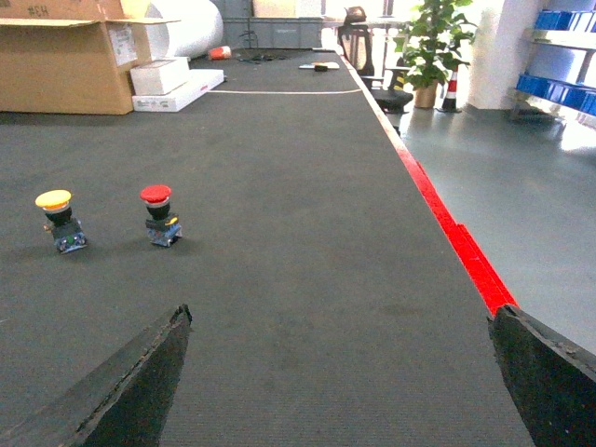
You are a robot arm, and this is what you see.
**Tell me the distance from the viewpoint to the point at (237, 360). Measure in millimeters. No need to be exact.**
approx. 350 mm

**how far away is the point at (304, 416) from the camera in this shot
Measure in millimeters. No need to be exact.**
approx. 305 mm

**Please report the distance between the lens and the point at (284, 389). Measure in millimeters. No need to be exact.**
approx. 325 mm

**Now find how far the point at (82, 359) is from the point at (568, 356). Measure in millimeters. No need to be exact.**
approx. 389 mm

**Is the point at (82, 359) less than 500 mm out from the lens?**
yes

**Looking at this photo, what's the depth of the point at (568, 356), in millimeters? No need to be exact.**
approx. 78 mm

**What's the straight distance from the point at (237, 360) over to the point at (284, 389), in millimeters? No need to be exact.**
approx. 54 mm

**Can you tell how far the point at (298, 226) is from the camera, in millimeters? No need to be exact.**
approx. 569 mm

